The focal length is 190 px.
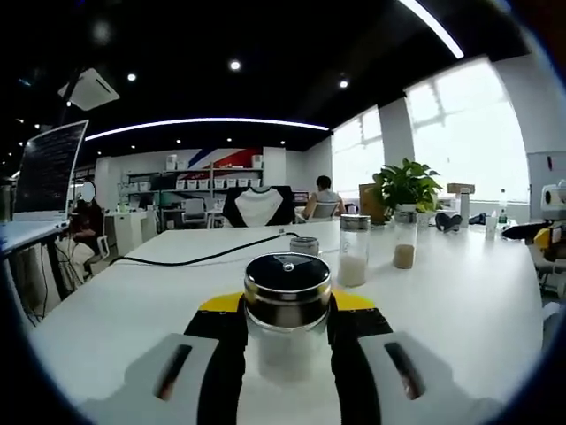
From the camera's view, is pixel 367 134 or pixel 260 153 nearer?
pixel 367 134

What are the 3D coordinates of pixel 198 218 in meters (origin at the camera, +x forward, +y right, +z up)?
(3.837, -2.040, -0.156)

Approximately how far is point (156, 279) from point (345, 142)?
4.22 m

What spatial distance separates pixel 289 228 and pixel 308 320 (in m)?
0.88

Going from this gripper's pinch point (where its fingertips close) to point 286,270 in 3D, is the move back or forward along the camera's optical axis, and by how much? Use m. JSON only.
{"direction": "back", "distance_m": 0.031}

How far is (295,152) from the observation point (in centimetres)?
546.3

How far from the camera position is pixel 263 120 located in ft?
11.47

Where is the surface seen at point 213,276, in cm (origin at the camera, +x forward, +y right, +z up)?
(33.8, -15.3, -13.2)

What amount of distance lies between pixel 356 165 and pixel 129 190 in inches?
226.63

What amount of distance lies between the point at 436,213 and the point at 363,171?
107.66 inches

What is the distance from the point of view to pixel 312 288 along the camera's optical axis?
80mm

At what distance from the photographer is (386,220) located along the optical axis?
1028 mm

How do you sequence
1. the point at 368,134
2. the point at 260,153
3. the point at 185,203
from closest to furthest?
the point at 368,134 → the point at 185,203 → the point at 260,153

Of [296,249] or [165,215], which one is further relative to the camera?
[165,215]

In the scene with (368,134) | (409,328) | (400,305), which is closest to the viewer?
(409,328)

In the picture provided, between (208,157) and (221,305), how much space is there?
5469mm

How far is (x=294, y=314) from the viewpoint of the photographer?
0.08 meters

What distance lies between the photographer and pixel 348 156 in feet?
12.31

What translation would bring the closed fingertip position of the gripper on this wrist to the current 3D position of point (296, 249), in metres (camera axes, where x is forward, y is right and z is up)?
(0.143, 0.013, -0.005)

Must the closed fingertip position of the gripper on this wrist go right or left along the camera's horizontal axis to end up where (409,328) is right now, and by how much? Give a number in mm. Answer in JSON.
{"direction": "right", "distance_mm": 145}

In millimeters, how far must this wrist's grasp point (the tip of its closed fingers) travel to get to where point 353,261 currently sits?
202

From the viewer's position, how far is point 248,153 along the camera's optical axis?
512.1cm

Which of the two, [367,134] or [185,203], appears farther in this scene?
[185,203]

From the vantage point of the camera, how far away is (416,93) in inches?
74.67

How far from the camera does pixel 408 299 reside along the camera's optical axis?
0.713 feet

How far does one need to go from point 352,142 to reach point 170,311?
4.05 metres

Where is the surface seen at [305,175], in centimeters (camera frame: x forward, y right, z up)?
(554.1, 49.2, 107.2)
